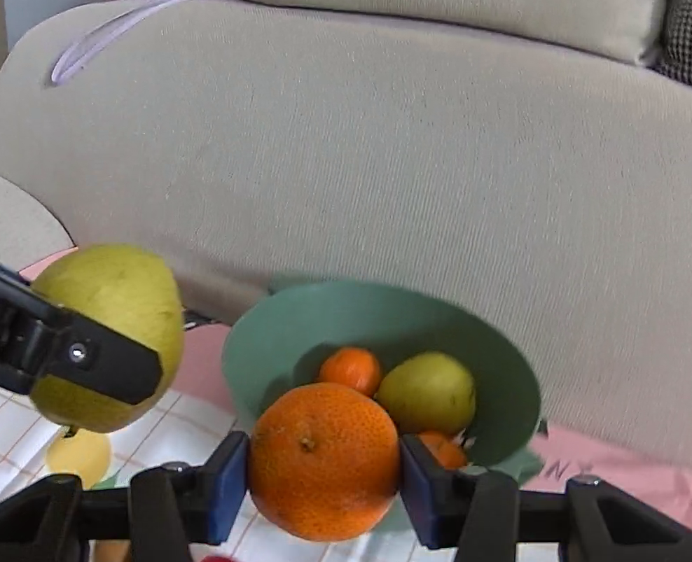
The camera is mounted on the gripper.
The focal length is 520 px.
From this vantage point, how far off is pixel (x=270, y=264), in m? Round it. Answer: 0.45 m
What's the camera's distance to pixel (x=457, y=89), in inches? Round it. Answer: 15 in
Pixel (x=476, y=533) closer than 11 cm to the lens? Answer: Yes
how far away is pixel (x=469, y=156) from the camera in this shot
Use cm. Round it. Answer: 39 cm
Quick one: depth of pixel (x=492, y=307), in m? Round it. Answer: 0.40 m
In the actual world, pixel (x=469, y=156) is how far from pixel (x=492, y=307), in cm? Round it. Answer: 12 cm
